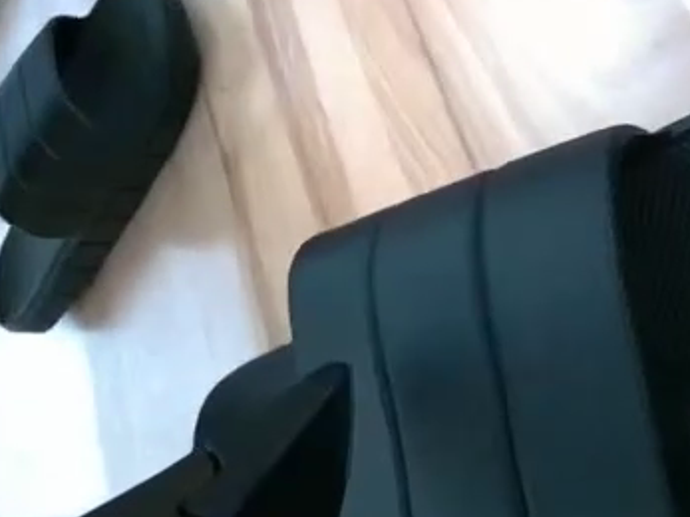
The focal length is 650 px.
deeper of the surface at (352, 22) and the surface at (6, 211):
The surface at (6, 211).
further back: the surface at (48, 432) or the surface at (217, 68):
The surface at (48, 432).
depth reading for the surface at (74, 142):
0.314 meters.
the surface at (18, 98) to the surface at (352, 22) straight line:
0.190 meters.
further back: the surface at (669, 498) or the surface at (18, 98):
The surface at (18, 98).
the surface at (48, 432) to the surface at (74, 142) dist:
0.231 meters.
